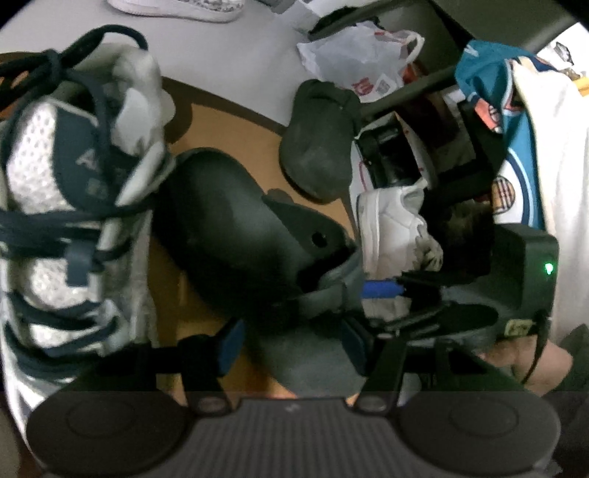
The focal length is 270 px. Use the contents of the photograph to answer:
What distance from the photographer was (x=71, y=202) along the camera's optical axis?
6.5 cm

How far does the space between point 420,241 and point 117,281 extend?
34.7cm

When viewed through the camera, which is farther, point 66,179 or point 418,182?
point 418,182

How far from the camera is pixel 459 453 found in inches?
1.49

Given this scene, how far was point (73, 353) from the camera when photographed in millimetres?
74

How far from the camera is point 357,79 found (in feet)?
1.53

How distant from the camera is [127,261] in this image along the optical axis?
0.306 feet

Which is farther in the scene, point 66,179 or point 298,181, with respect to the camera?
point 298,181

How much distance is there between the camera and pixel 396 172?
48.8 cm

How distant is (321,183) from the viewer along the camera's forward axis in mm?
305

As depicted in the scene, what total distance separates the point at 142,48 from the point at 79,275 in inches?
4.70

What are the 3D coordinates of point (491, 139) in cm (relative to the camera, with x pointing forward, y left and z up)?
(27.1, -26.8, 16.2)

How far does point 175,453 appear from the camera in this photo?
42mm

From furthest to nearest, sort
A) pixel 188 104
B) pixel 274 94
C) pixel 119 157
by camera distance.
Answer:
1. pixel 274 94
2. pixel 188 104
3. pixel 119 157

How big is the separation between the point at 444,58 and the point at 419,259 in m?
0.84

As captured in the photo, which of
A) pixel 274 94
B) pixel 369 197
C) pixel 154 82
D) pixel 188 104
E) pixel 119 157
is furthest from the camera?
pixel 369 197

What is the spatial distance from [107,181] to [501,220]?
1.160ft

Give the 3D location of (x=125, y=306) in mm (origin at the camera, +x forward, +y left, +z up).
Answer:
(99, 71, -20)

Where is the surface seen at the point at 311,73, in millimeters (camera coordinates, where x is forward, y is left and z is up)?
(483, -39, 396)

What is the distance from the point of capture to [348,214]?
412mm

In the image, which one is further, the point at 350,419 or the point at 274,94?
the point at 274,94

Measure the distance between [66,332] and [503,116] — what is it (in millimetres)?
453
